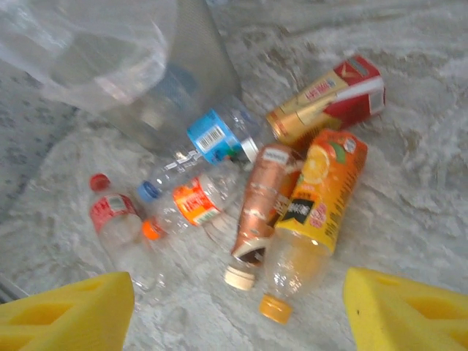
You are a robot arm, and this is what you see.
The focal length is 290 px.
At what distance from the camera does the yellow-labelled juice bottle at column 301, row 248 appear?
273 mm
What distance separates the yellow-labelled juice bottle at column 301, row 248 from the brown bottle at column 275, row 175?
85 mm
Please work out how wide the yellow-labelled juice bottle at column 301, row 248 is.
56 mm
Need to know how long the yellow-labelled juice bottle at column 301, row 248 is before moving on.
202 mm
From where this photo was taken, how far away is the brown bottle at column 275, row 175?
317 mm
